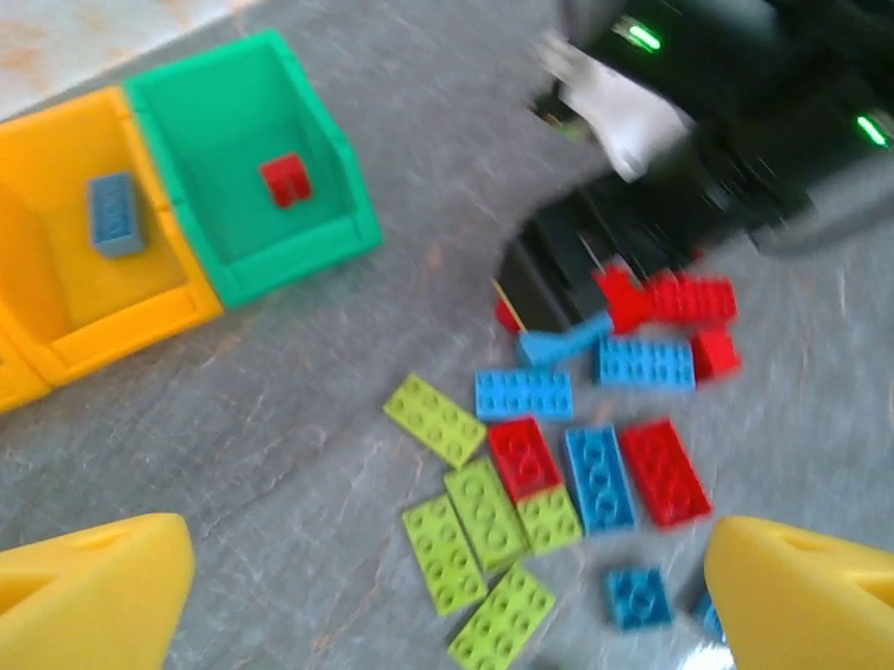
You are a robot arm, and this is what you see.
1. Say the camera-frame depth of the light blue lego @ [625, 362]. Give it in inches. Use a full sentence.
The light blue lego @ [625, 362] has a depth from the camera of 15in.
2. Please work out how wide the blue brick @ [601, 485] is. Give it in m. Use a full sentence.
The blue brick @ [601, 485] is roughly 0.04m across.
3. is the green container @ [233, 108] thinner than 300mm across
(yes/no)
Yes
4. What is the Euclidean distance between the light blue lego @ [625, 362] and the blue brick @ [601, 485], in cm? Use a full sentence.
From the light blue lego @ [625, 362] to the blue brick @ [601, 485] it is 9cm.
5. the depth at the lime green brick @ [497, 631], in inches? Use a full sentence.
The camera is separated from the lime green brick @ [497, 631] by 13in.
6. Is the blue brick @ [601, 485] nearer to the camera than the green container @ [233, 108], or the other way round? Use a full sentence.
In this photo, of the green container @ [233, 108] and the blue brick @ [601, 485], the one closer to the camera is the blue brick.
